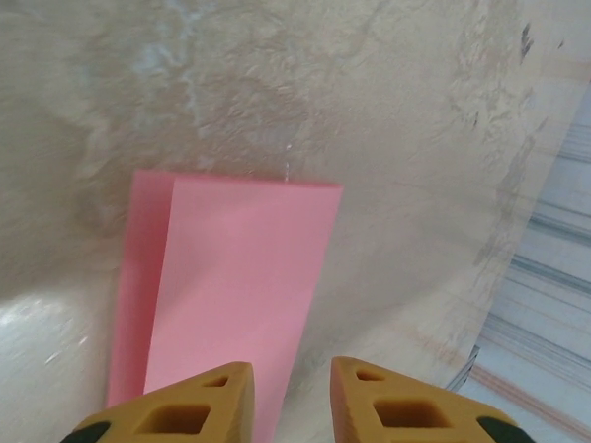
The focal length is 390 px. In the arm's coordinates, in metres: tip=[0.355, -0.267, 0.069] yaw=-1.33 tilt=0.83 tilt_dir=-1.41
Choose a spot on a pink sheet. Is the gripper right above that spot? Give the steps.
Pink sheet: pixel (240, 246)
Spot straight below the gripper: (181, 294)
Gap right in the image ≈ 0.024 m
Gap up in the image ≈ 0.007 m
Image right, in the arm's axes = (cos(yaw), sin(yaw)) = (cos(-1.33), sin(-1.33)) = (0.238, -0.971)
Image up, in the arm's axes = (-sin(yaw), cos(yaw)) = (0.971, 0.238)
Move = gap right × image right + gap up × image up = 0.024 × (0.238, -0.971) + 0.007 × (0.971, 0.238) = (0.013, -0.022) m
New position = tip + move = (0.355, -0.267) + (0.013, -0.022) = (0.368, -0.289) m
Distance to move = √(0.013² + (-0.022)²) = 0.026 m
Lined up (within 0.02 m)? 0.026 ≥ 0.02, so no
